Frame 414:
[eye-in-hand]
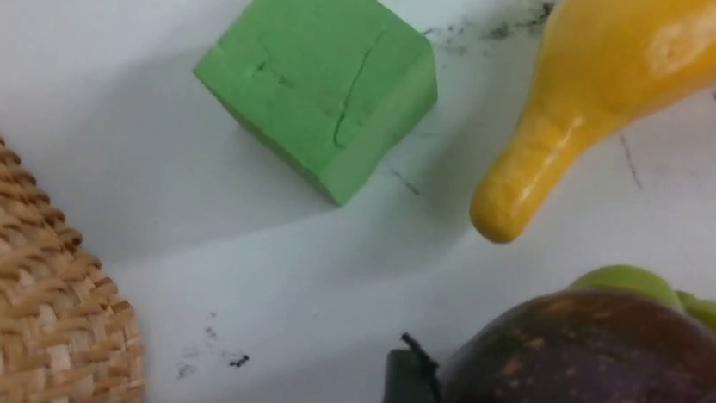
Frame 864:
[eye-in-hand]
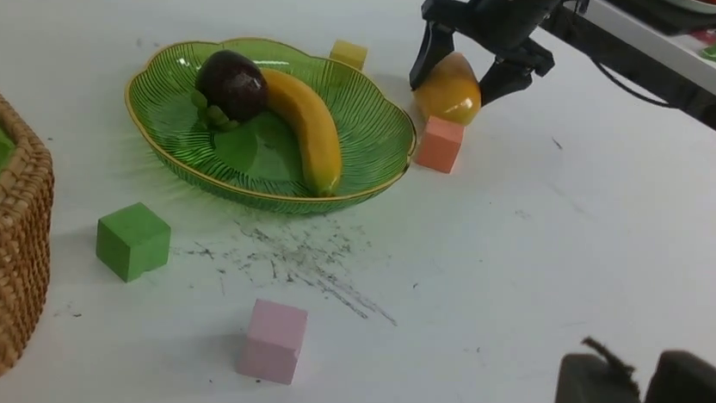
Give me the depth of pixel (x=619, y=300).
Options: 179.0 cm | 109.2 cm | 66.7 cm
66.7 cm
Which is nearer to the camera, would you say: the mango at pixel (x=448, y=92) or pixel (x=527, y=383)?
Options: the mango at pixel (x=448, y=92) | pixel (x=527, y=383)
pixel (x=527, y=383)
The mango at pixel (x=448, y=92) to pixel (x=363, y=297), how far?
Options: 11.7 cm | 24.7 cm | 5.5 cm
24.7 cm
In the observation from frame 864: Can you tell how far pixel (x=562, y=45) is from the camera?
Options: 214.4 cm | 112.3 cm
112.3 cm
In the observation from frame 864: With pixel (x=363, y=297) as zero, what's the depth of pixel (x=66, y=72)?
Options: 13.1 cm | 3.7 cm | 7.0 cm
13.1 cm
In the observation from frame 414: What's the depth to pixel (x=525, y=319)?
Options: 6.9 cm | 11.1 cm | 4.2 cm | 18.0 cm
11.1 cm
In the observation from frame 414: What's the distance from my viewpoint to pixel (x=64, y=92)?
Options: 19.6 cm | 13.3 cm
19.6 cm
